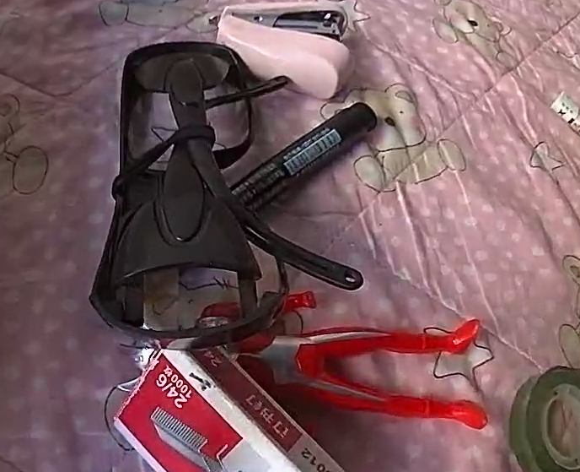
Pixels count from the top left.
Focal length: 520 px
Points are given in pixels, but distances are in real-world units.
**Can you estimate how far pixel [103, 98] is from pixel [307, 86]? Say it as you would aloud.**
Eight centimetres.

**If you stretched a string from pixel [446, 29] straight to pixel [109, 364], how long would it be? Say it as you would aloud.**
Twenty-six centimetres.

**From where this photo was taken, how far away is pixel [437, 392]? Say it as you would aloud.**
Seventeen centimetres.

**depth check: pixel [404, 299] vs pixel [307, 86], which is farther**
Pixel [307, 86].

